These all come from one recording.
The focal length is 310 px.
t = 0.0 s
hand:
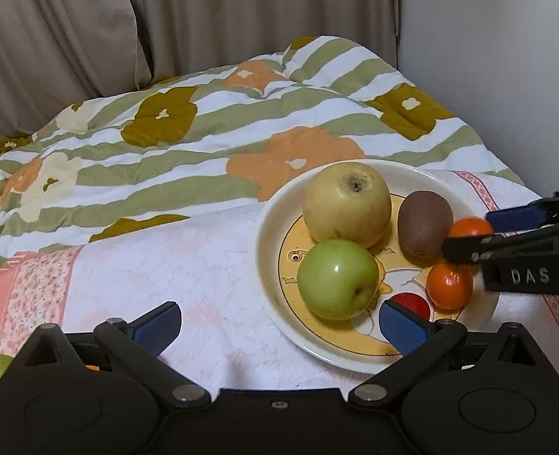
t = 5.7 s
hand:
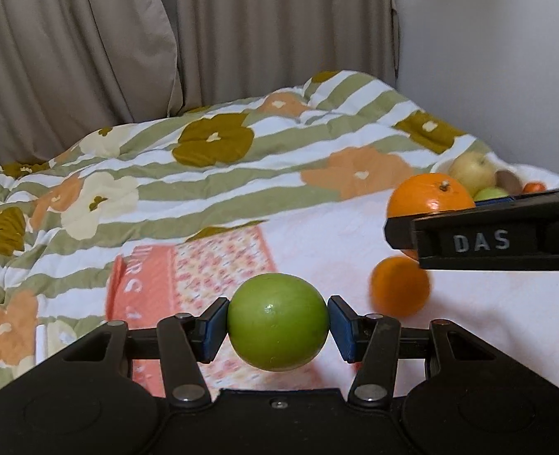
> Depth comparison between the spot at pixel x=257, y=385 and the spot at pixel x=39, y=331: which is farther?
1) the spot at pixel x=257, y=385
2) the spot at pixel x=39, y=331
2
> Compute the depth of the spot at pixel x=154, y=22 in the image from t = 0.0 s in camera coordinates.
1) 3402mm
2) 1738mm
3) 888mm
3
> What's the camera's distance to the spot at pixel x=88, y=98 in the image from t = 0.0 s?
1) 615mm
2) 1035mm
2
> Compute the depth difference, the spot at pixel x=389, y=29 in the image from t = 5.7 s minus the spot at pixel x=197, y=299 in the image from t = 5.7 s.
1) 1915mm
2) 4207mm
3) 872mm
3
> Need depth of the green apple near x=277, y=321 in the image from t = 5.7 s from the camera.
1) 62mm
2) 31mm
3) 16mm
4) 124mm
4
